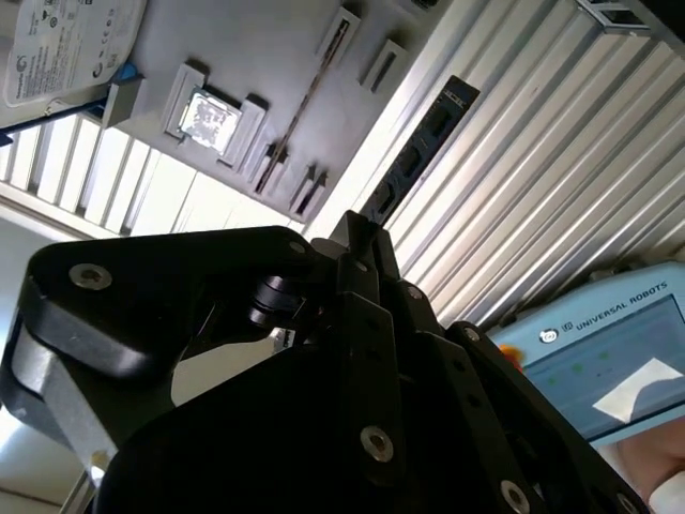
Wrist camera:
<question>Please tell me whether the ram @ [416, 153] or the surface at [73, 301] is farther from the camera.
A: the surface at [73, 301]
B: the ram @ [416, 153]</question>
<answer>B</answer>
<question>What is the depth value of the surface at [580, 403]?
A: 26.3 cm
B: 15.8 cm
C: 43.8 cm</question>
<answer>C</answer>
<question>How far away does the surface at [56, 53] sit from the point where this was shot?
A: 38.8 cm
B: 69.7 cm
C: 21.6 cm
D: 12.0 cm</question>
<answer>C</answer>
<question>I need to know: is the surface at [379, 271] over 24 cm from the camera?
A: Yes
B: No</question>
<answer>B</answer>
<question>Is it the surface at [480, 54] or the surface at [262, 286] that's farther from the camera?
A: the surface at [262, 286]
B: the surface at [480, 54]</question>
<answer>B</answer>
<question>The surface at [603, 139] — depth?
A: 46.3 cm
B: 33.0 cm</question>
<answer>B</answer>
